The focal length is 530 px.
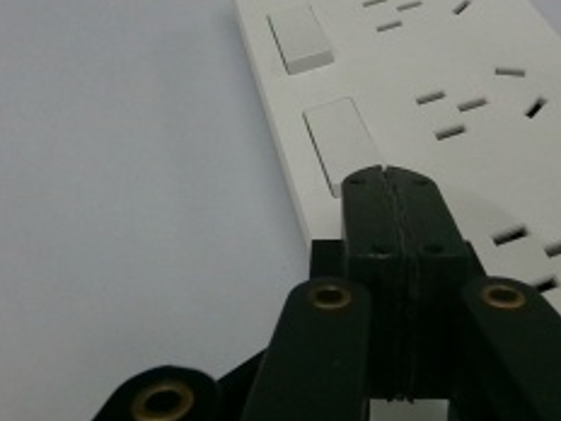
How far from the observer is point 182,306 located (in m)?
0.146

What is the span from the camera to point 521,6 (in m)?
0.145

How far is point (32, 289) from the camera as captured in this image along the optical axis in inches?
6.23

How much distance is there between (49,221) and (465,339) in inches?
5.47

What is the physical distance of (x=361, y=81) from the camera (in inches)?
5.58

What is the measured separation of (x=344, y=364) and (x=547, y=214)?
7.4cm

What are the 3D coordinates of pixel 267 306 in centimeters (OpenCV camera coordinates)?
(-0.3, 2.5, 14.1)

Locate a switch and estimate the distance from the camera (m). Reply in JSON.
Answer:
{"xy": [344, 146], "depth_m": 0.130}

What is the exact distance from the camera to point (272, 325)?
5.43 inches

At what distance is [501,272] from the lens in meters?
0.106

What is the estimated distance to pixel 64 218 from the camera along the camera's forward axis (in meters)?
0.169

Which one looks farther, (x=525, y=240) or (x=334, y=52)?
(x=334, y=52)

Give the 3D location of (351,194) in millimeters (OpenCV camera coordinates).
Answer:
(13, -3, 93)

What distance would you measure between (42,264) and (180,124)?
0.197ft

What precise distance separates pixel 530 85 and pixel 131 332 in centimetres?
12.3

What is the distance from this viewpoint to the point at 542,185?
114 millimetres

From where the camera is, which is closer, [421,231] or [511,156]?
[421,231]

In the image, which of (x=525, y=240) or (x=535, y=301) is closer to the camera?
(x=535, y=301)
